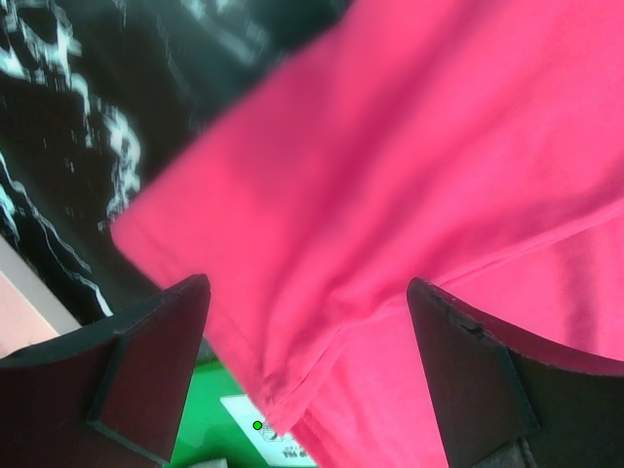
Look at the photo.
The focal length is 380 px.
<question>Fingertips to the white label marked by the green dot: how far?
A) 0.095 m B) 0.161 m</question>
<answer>B</answer>
